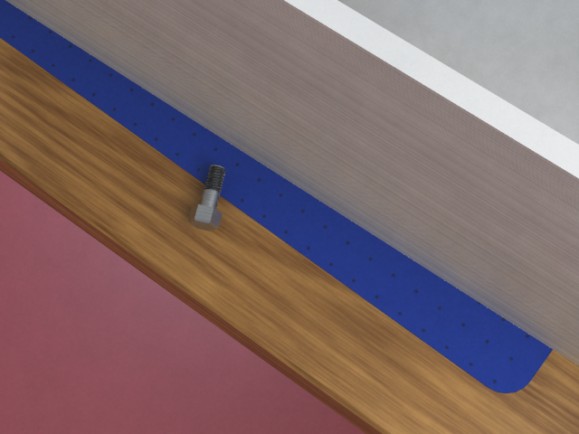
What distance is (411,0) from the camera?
2.016 feet

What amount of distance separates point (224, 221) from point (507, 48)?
15.8cm

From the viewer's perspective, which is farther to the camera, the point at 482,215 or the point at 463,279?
the point at 463,279

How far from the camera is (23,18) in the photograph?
2.024ft

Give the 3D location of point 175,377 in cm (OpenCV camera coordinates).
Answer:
(-11.3, 16.0, 127.5)

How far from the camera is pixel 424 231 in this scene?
53.3 cm

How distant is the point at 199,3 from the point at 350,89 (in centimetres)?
6.7

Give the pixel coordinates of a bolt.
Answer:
[209, 202]

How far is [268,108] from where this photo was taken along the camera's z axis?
0.523m

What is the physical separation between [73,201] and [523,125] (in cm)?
24.8

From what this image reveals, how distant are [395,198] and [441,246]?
3.2cm

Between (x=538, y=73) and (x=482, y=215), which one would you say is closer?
(x=482, y=215)

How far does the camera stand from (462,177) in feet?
1.513

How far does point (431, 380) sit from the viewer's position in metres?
0.557

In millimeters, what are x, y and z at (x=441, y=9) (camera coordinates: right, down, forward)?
(73, -100, 613)

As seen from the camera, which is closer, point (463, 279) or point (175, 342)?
point (463, 279)

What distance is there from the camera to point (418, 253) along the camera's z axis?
1.844 ft

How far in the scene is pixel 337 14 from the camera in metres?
0.425
